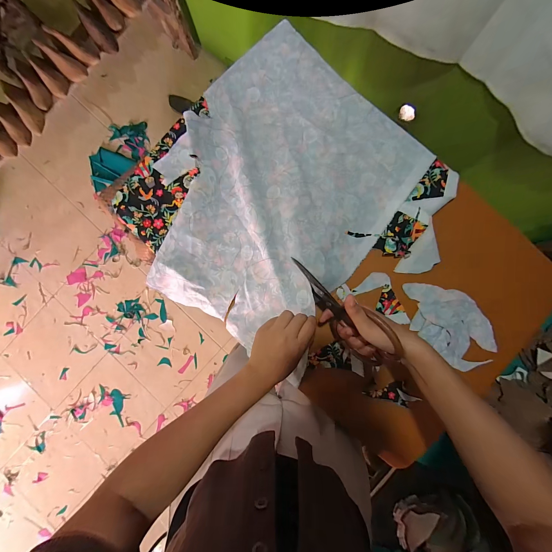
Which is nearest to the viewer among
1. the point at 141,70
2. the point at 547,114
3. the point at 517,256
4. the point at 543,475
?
the point at 543,475

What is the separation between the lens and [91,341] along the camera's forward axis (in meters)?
1.173

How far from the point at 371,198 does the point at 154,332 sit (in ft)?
3.702

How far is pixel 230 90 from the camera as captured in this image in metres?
0.458

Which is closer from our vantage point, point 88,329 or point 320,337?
point 320,337

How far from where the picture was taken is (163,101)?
1166 millimetres

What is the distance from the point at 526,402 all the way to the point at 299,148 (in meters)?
0.672

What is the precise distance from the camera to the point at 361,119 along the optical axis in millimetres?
453

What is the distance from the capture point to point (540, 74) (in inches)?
17.68

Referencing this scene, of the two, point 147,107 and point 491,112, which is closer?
point 491,112

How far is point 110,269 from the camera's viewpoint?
3.855 ft

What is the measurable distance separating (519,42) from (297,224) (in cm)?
53.6

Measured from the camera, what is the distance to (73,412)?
1.152 metres

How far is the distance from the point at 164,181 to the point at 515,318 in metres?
0.698

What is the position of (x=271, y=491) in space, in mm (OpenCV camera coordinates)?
(-5, 203, 228)

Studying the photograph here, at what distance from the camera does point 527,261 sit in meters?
0.422

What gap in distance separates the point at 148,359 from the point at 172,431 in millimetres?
1026

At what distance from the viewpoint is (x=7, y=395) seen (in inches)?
46.13

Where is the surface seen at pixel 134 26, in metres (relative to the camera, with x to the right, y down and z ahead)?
(-0.648, -1.145, 1.107)

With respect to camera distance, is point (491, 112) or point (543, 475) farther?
point (491, 112)

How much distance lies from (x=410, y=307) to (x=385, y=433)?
0.232 metres

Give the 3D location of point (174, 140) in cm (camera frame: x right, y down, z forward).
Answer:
(-19.3, -25.9, 46.2)

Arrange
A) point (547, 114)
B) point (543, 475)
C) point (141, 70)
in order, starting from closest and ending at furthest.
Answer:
point (543, 475)
point (547, 114)
point (141, 70)
